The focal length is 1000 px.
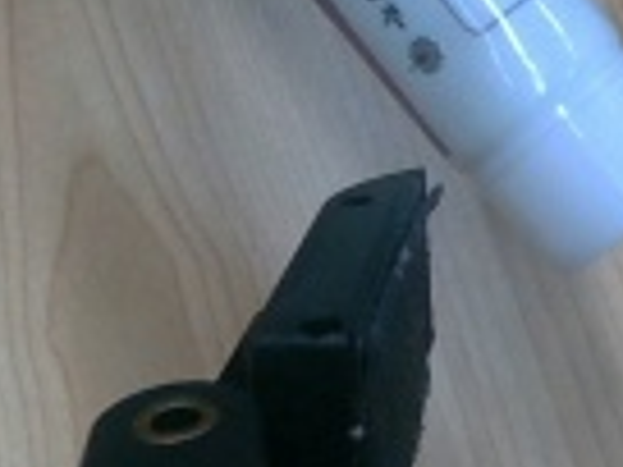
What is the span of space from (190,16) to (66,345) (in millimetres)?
69

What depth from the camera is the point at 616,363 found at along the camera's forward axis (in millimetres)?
203

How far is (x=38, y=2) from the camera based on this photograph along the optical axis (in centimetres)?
19.6

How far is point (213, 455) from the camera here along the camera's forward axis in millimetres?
68

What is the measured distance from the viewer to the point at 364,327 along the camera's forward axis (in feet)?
0.246

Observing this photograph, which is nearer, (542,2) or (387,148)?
(542,2)

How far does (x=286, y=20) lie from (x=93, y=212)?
57 millimetres

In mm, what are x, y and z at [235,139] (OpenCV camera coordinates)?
(-13, -18, 197)

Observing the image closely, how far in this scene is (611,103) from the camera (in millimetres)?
121

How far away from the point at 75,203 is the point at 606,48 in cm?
10.1

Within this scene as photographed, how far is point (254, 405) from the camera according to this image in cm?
7.3

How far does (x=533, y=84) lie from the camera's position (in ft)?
0.397

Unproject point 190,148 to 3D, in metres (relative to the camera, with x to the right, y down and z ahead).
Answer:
(-0.021, -0.016, 0.194)

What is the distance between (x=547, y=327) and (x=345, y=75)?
0.219 ft

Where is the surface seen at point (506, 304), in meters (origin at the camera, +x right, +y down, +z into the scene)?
(0.040, 0.014, 0.200)

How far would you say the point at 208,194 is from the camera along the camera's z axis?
0.629 ft

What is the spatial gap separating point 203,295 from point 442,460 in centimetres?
5.3

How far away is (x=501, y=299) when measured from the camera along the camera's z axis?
0.659 feet
